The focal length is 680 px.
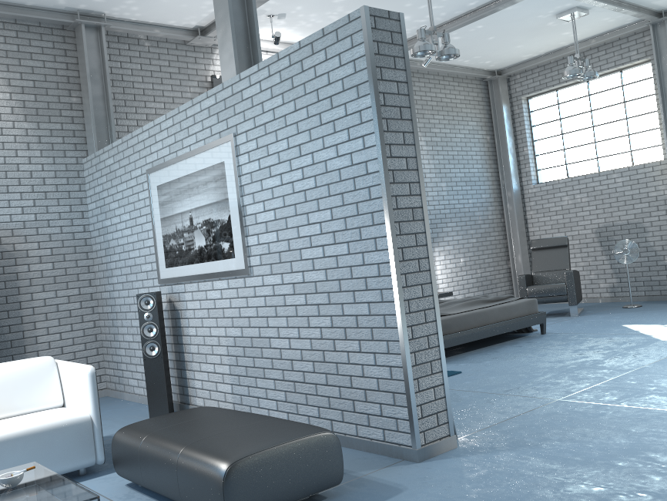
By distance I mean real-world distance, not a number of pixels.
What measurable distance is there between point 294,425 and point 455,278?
768 centimetres

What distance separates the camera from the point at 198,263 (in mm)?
5391

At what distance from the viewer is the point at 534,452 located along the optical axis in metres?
3.62

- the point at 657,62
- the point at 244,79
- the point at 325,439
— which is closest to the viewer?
the point at 325,439

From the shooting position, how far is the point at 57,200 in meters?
7.02

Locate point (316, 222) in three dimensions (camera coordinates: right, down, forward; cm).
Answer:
(-10, -17, 421)

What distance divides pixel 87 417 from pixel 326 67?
2.56 m

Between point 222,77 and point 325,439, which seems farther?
point 222,77

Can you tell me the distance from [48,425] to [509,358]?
425 cm

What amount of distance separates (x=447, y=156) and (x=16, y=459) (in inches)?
327

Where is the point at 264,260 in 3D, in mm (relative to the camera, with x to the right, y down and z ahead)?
(-473, 66, 4687)

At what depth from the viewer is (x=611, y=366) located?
18.5 feet

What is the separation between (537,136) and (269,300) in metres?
8.18

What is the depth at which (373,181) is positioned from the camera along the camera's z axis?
12.4ft

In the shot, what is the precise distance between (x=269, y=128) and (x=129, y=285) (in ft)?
9.05

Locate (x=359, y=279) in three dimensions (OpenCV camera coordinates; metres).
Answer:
(0.15, 0.17, 3.94)

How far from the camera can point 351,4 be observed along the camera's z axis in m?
7.73

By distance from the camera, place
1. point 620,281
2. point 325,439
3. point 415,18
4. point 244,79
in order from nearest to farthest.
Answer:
point 325,439 → point 244,79 → point 415,18 → point 620,281

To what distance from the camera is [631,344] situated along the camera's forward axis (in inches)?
259

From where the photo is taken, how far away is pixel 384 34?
3.81 metres

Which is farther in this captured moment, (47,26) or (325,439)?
(47,26)

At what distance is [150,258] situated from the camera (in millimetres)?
6101

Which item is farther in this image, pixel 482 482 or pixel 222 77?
pixel 222 77
